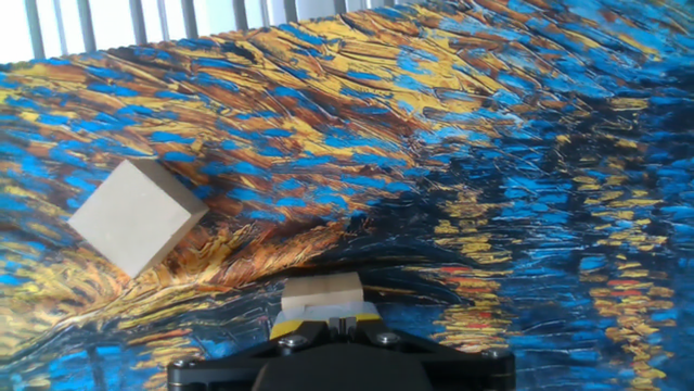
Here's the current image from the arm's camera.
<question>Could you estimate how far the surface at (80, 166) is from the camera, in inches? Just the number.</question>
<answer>15.3</answer>
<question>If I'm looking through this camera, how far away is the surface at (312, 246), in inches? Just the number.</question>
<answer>15.4</answer>
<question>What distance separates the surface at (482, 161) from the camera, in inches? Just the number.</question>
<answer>16.0</answer>
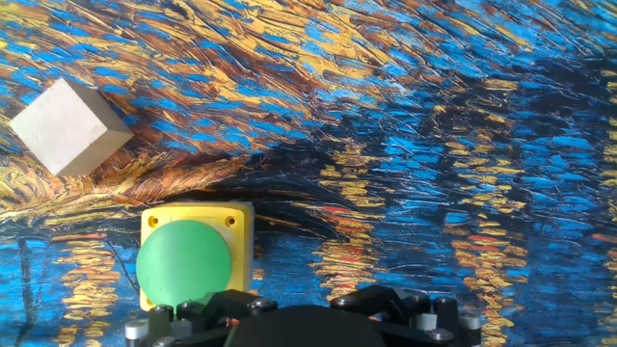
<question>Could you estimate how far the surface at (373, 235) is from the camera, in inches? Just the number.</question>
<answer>16.7</answer>
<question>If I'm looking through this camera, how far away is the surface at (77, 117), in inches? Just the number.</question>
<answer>14.2</answer>
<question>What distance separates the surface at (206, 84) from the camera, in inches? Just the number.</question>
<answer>16.6</answer>
